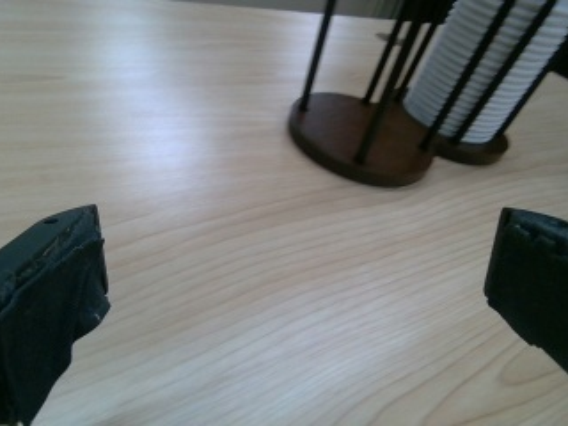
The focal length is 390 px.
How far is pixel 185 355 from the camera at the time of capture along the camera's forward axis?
140 millimetres

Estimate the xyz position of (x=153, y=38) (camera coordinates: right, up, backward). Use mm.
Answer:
(-121, 162, -347)

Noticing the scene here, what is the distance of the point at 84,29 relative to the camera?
1.068 feet

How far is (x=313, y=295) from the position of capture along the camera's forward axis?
17.7 cm

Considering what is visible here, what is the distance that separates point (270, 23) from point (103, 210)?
36.6 cm

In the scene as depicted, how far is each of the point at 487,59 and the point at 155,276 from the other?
259 mm

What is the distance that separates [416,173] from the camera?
261 mm

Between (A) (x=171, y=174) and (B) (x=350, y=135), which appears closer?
(A) (x=171, y=174)

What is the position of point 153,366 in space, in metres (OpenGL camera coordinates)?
(-0.047, -0.055, -0.134)

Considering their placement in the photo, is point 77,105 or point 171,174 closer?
point 171,174

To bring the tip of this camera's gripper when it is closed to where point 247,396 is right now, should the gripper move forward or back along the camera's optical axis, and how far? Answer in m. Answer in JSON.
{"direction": "forward", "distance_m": 0.021}

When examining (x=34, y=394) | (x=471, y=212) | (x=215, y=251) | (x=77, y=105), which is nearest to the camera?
(x=34, y=394)

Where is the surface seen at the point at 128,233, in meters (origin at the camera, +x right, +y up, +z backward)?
(-0.072, -0.010, -0.175)

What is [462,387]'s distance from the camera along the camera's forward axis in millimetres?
161

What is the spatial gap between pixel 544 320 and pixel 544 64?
0.900 ft

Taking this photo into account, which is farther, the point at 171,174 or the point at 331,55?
the point at 331,55

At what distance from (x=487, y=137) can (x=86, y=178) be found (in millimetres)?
294

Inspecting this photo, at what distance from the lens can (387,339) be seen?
6.66 inches

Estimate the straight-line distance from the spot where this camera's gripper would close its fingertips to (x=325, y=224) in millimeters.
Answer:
103

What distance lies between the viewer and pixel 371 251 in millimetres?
208

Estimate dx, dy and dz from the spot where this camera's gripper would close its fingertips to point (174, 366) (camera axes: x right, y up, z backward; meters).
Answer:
(-0.040, -0.048, -0.022)

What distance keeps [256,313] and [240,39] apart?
1.063 feet

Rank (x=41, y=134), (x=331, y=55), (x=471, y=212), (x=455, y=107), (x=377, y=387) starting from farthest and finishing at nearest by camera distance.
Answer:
1. (x=331, y=55)
2. (x=455, y=107)
3. (x=471, y=212)
4. (x=41, y=134)
5. (x=377, y=387)

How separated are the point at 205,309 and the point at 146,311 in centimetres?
2.3

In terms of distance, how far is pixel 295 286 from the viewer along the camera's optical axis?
0.177m

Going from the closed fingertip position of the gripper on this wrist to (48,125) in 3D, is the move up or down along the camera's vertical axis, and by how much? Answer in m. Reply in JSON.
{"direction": "up", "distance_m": 0.059}

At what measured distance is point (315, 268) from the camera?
18.8 cm
